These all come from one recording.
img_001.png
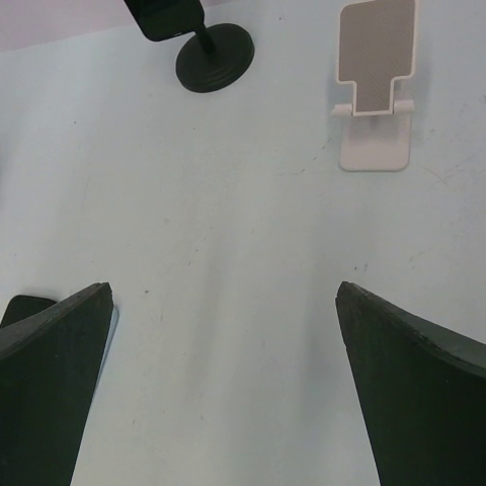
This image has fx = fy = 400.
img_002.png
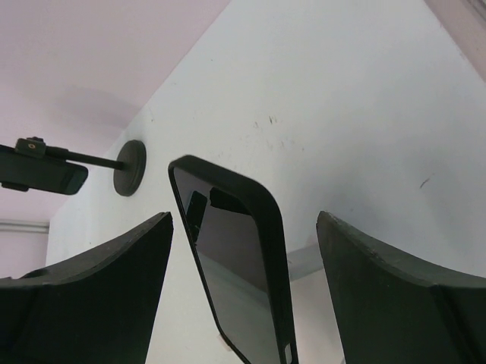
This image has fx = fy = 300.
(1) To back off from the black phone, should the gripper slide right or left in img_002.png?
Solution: right
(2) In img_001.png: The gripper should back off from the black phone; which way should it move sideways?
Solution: right
